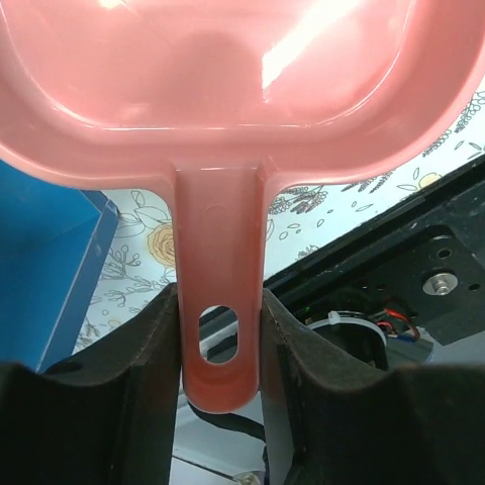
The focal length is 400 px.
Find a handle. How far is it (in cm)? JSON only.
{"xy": [221, 216], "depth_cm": 11.5}
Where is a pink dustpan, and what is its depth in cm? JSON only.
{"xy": [214, 105], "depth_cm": 12.2}
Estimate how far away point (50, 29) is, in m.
0.110
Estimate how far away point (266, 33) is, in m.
0.115
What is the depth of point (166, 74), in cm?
11.7
